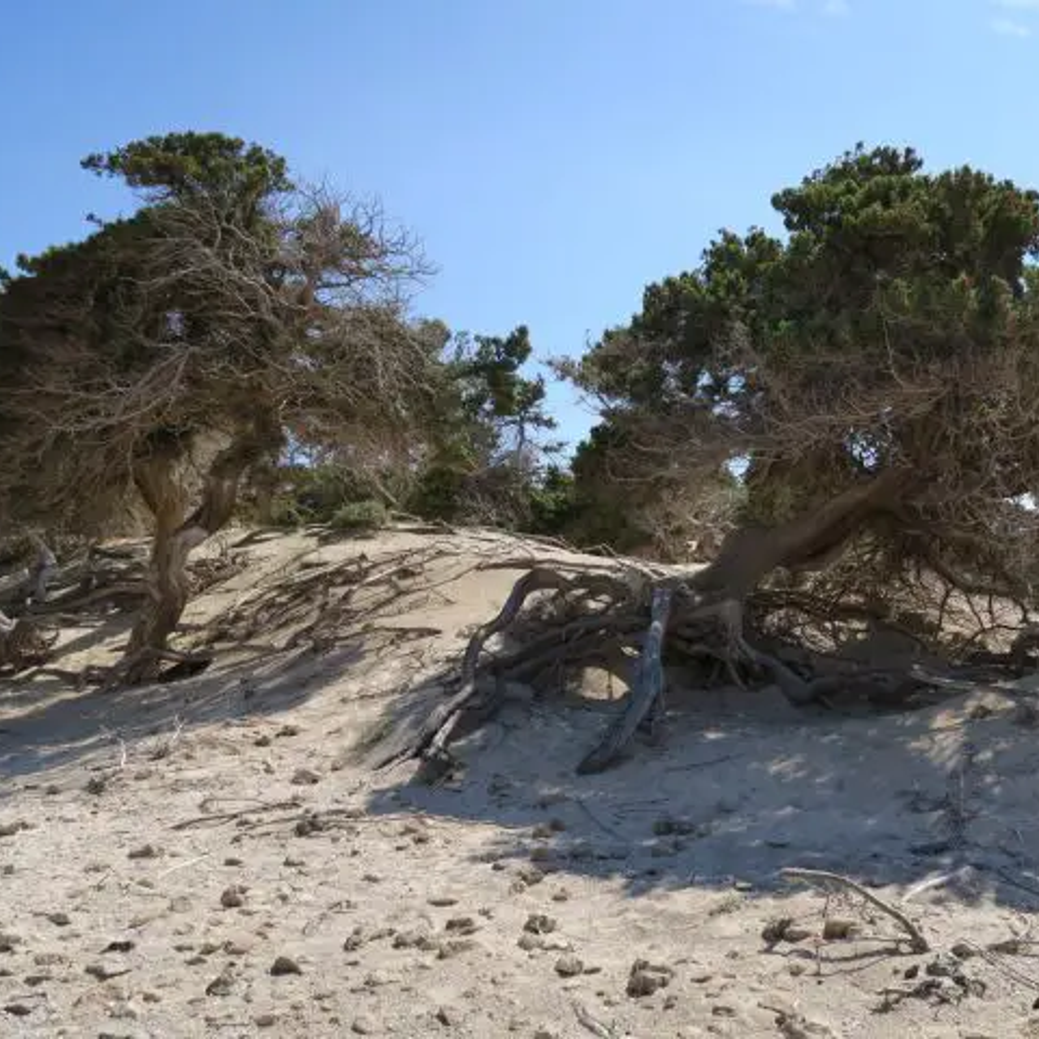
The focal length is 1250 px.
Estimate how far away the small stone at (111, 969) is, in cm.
453.1
